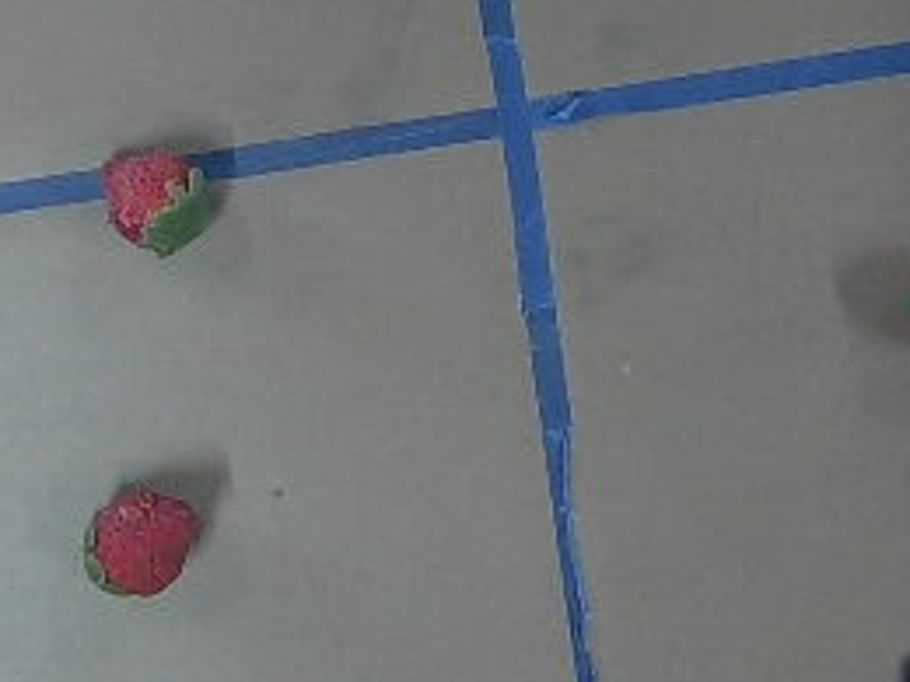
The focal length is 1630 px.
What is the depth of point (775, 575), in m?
0.525
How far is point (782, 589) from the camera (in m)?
0.525
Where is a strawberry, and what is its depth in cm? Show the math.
Pixel: (152, 187)
Opposite edges: (150, 153), (167, 253)
Size in the image = sqrt((167 - 150)**2 + (253 - 153)**2) = 101 px
True size ~ 3.2 cm
Distance = focal length * true size / size in the image = 1630 * 3.2 / 101 = 51.6 cm
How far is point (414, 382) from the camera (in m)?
0.526
